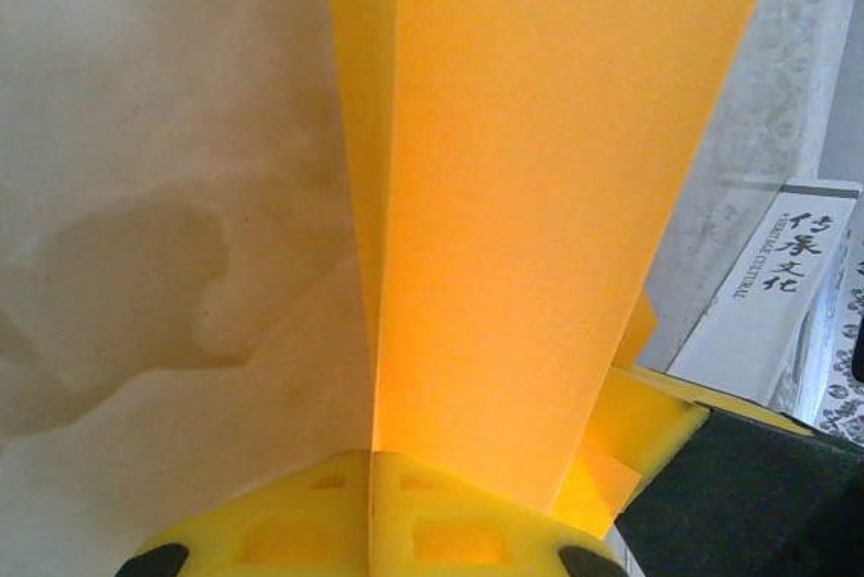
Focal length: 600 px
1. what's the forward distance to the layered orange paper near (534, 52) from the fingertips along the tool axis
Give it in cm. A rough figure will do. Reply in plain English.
The approach-axis offset between the TCP and the layered orange paper near (534, 52) is 5 centimeters.
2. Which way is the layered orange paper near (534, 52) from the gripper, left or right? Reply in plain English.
To line up with the layered orange paper near (534, 52), the gripper must shift right.
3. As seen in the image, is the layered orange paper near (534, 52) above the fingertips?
Yes.
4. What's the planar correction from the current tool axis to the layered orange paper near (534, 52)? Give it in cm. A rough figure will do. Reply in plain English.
The alignment correction needed for the layered orange paper near (534, 52) in gripper coordinates is 3 centimeters to the right and 6 centimeters up.
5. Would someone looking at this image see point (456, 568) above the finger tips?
No.
